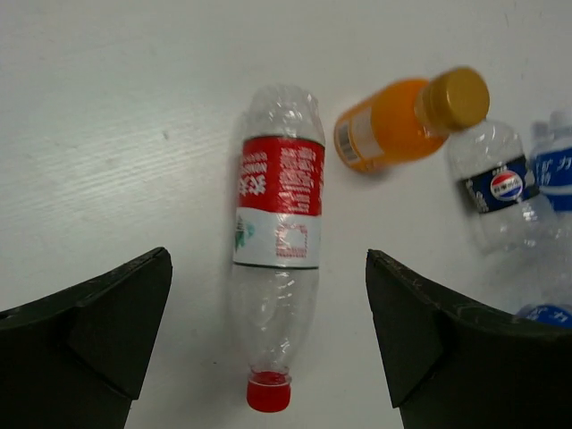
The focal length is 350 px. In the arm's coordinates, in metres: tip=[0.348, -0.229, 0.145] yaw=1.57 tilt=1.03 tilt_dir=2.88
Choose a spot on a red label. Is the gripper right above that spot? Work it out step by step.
Red label: pixel (281, 180)
Spot straight below the gripper: (207, 254)
Offset right in the picture ≈ 0.036 m
Offset up in the picture ≈ 0.049 m
Picture right, in the arm's axes = (cos(yaw), sin(yaw)) = (cos(1.57), sin(1.57)) = (0.001, 1.000)
Picture up, in the arm's axes = (-sin(yaw), cos(yaw)) = (-1.000, 0.001)
Move = offset right × picture right + offset up × picture up = 0.036 × (0.001, 1.000) + 0.049 × (-1.000, 0.001) = (-0.049, 0.036) m
Goal = tip + move = (0.348, -0.229) + (-0.049, 0.036) = (0.299, -0.193) m
Distance to move = √((-0.049)² + 0.036²) = 0.061 m
Lined up (within 0.02 m)? 0.061 ≥ 0.02, so no
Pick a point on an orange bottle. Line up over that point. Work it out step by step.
Orange bottle: pixel (404, 122)
Spot straight below the gripper: (207, 254)
Offset right in the picture ≈ 0.118 m
Offset up in the picture ≈ 0.091 m
Picture right, in the arm's axes = (cos(yaw), sin(yaw)) = (cos(1.57), sin(1.57)) = (0.001, 1.000)
Picture up, in the arm's axes = (-sin(yaw), cos(yaw)) = (-1.000, 0.001)
Move = offset right × picture right + offset up × picture up = 0.118 × (0.001, 1.000) + 0.091 × (-1.000, 0.001) = (-0.091, 0.118) m
Goal = tip + move = (0.348, -0.229) + (-0.091, 0.118) = (0.257, -0.111) m
Distance to move = √((-0.091)² + 0.118²) = 0.149 m
Lined up to begin with (within 0.02 m)? 0.149 ≥ 0.02, so no
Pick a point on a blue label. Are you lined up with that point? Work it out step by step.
Blue label: pixel (507, 185)
Spot straight below the gripper: (207, 254)
Offset right in the picture ≈ 0.267 m
Offset up in the picture ≈ 0.063 m
Picture right, in the arm's axes = (cos(yaw), sin(yaw)) = (cos(1.57), sin(1.57)) = (0.001, 1.000)
Picture up, in the arm's axes = (-sin(yaw), cos(yaw)) = (-1.000, 0.001)
Move = offset right × picture right + offset up × picture up = 0.267 × (0.001, 1.000) + 0.063 × (-1.000, 0.001) = (-0.063, 0.267) m
Goal = tip + move = (0.348, -0.229) + (-0.063, 0.267) = (0.285, 0.038) m
Distance to move = √((-0.063)² + 0.267²) = 0.274 m
Lined up (within 0.02 m)? 0.274 ≥ 0.02, so no
